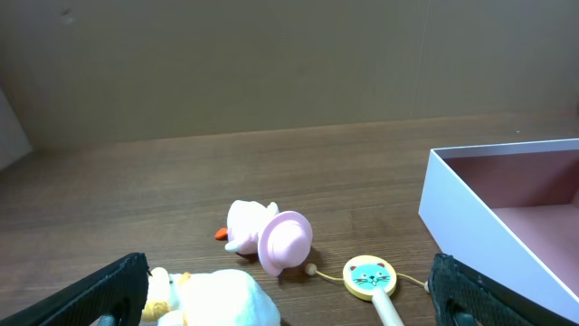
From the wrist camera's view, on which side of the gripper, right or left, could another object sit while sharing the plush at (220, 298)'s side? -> Left
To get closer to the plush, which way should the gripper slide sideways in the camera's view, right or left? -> Left
